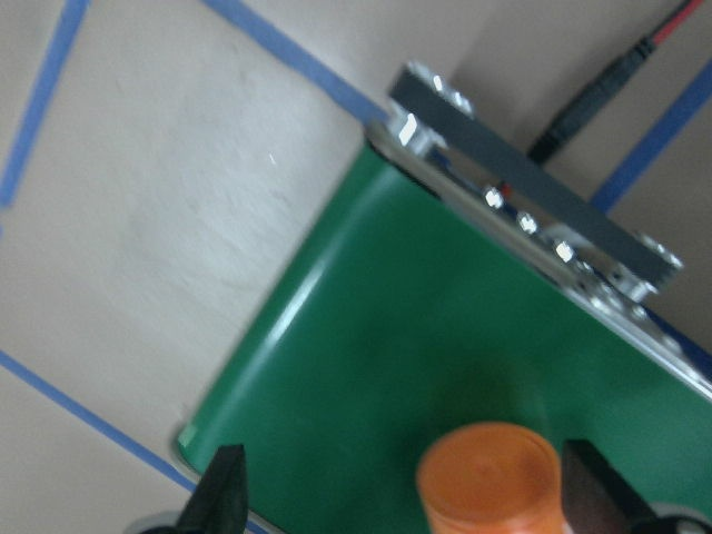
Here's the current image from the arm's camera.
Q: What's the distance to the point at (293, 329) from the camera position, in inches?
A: Looks like 7.3 in.
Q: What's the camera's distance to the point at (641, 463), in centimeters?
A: It's 18.3 cm away.
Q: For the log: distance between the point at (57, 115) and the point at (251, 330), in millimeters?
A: Straight line: 157 mm.
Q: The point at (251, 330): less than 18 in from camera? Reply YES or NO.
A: YES.
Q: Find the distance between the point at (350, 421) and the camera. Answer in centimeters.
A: Approximately 19.5 cm.
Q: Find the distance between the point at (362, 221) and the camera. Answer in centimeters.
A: I'd say 17.0 cm.
